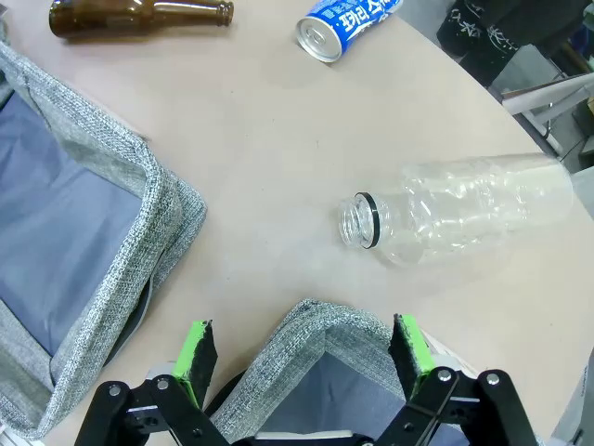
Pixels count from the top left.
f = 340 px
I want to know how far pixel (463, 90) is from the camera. Approx. 32.4 cm.
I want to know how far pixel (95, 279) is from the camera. Approx. 23.1 cm.
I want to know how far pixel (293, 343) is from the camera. Approx. 17.5 cm.
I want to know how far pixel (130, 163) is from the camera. Approx. 17.0 cm.
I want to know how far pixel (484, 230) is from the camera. Approx. 30.0 cm.
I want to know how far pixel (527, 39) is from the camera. Approx. 75.8 cm.
